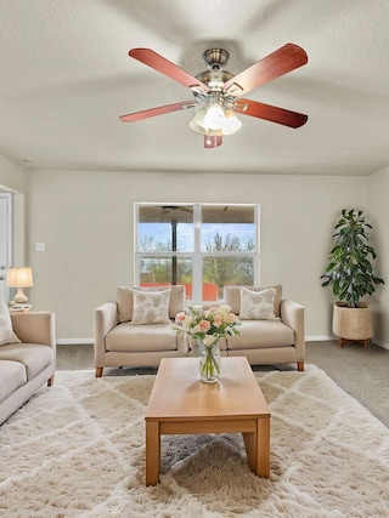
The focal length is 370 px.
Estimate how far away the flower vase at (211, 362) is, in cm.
262.5
